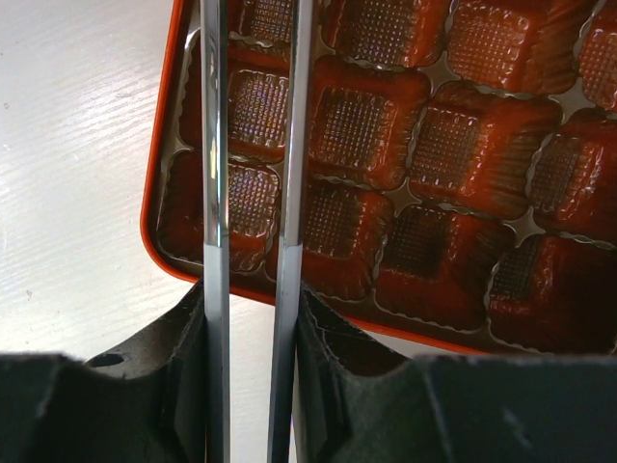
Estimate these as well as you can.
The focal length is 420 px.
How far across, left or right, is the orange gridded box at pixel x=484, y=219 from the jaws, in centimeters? 8.5 cm to the right
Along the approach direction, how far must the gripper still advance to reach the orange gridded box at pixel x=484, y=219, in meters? Roughly 0.019 m
